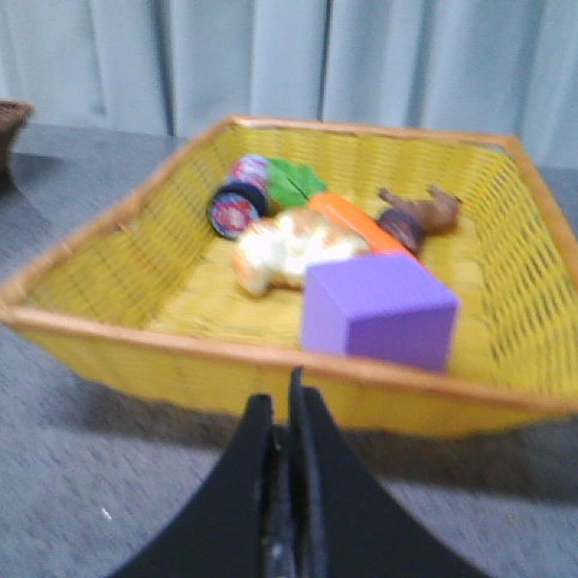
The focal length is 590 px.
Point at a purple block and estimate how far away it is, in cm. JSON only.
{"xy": [372, 306], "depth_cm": 28.4}
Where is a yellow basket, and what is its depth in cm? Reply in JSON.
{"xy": [135, 301], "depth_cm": 37.6}
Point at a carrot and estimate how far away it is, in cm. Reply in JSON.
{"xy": [338, 210], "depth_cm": 46.0}
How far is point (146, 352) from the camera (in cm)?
25.9
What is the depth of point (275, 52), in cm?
69.8
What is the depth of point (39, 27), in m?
0.740
